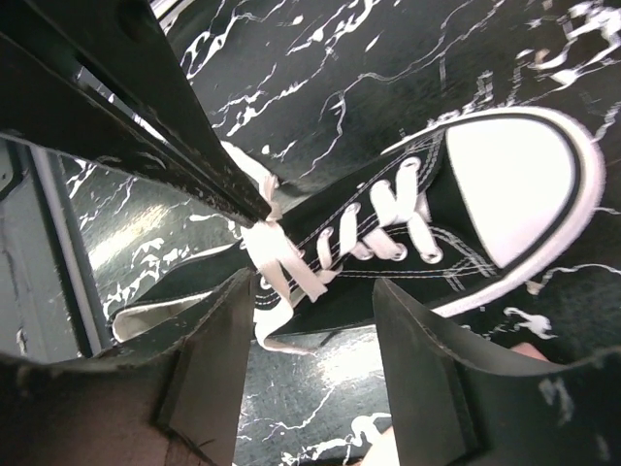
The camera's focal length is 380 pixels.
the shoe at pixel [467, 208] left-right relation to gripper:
right
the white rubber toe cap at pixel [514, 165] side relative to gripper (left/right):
right
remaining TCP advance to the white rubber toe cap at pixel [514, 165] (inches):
2
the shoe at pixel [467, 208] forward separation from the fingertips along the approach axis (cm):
4
